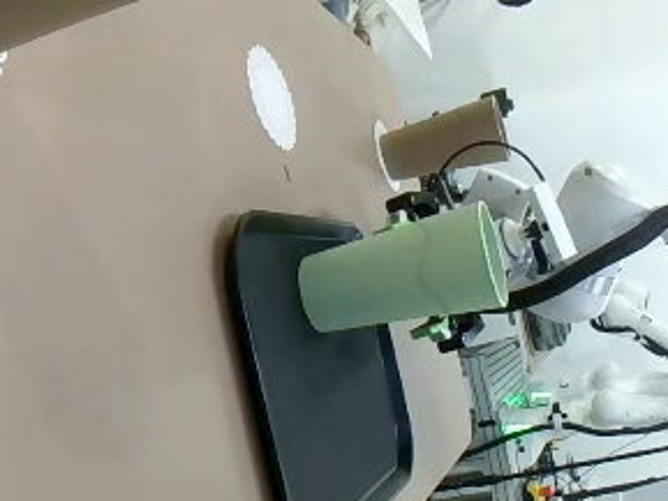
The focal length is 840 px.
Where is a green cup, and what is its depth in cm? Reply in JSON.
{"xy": [438, 264], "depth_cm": 61.9}
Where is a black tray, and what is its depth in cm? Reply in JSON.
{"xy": [324, 391], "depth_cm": 69.1}
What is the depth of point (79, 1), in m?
0.292
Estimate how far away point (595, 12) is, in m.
2.808
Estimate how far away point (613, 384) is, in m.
2.519
